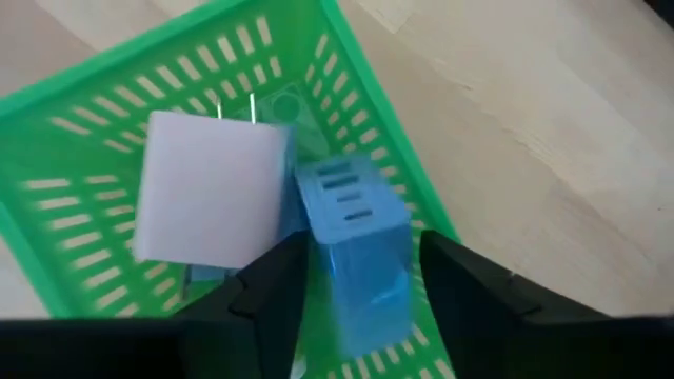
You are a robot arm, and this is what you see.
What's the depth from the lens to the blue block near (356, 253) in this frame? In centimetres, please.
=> About 9.3 cm from the camera.
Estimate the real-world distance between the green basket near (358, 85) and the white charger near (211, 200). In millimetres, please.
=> They're about 57 mm apart.
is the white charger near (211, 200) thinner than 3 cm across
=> no
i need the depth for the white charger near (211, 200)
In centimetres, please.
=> Roughly 9.9 cm from the viewpoint.
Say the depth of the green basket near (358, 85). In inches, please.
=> Around 4.2 in.
